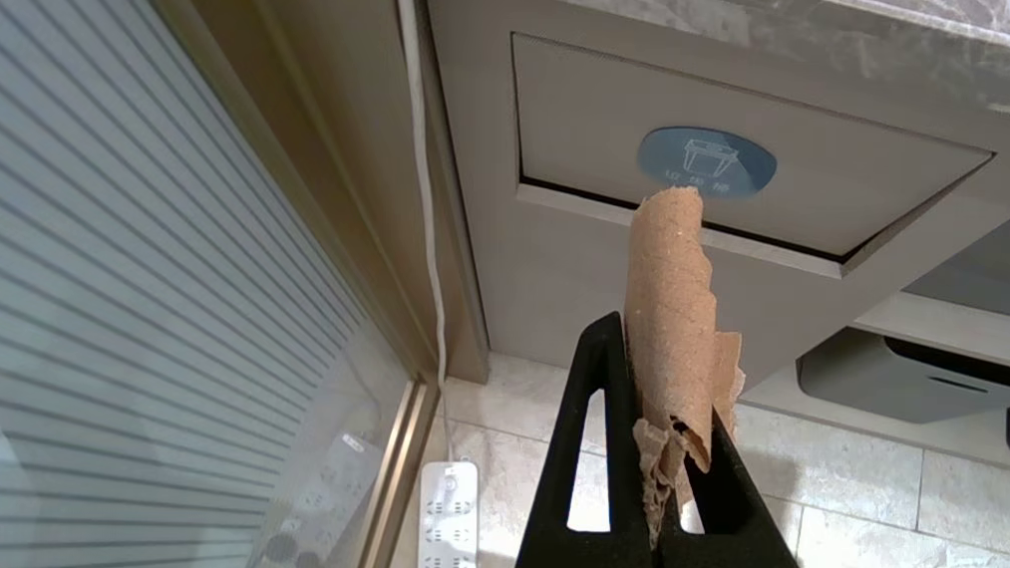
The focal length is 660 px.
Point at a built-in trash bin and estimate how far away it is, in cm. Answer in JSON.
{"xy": [731, 186], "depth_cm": 51.3}
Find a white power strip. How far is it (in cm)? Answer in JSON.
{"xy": [448, 521], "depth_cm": 103.8}
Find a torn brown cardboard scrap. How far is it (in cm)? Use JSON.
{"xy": [672, 326], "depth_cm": 8.4}
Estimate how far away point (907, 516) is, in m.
1.108
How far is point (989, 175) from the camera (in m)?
0.409
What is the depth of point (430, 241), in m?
0.528
